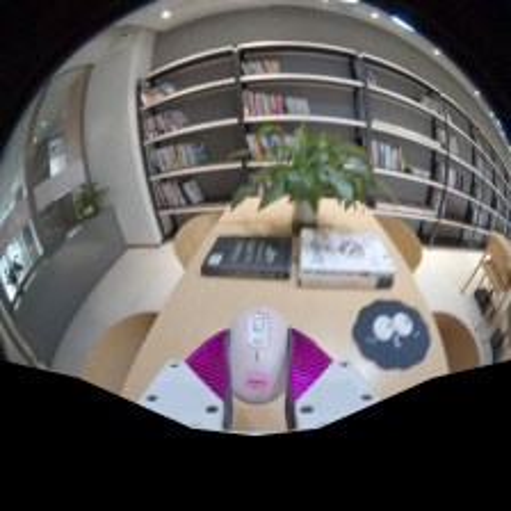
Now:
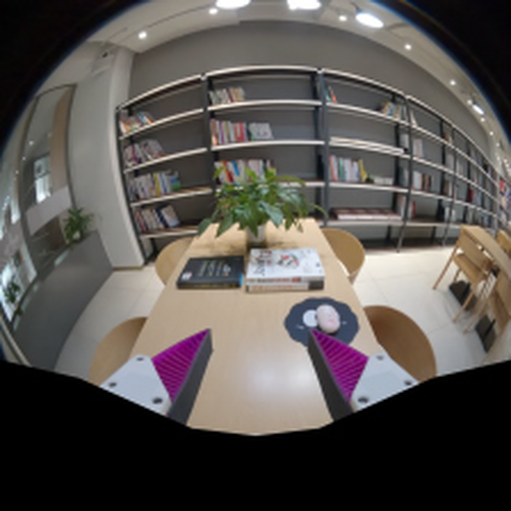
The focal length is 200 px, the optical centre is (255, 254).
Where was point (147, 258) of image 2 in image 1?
[165, 236]
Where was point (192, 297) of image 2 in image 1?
[223, 289]
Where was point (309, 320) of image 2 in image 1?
[380, 330]
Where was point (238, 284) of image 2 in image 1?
[287, 274]
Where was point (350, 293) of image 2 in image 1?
[417, 295]
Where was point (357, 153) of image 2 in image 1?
[396, 141]
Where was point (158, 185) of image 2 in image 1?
[182, 158]
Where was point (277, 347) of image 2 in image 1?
hidden
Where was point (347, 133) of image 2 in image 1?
[387, 119]
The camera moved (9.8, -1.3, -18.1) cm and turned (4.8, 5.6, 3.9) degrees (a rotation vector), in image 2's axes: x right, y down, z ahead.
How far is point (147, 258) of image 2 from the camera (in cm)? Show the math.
In image 1: (165, 236)
Lens distortion: too large to triangulate
Estimated depth ~ 244.6 cm
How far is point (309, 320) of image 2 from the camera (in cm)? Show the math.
In image 1: (380, 330)
Lens distortion: too large to triangulate
Estimated depth ~ 54.1 cm
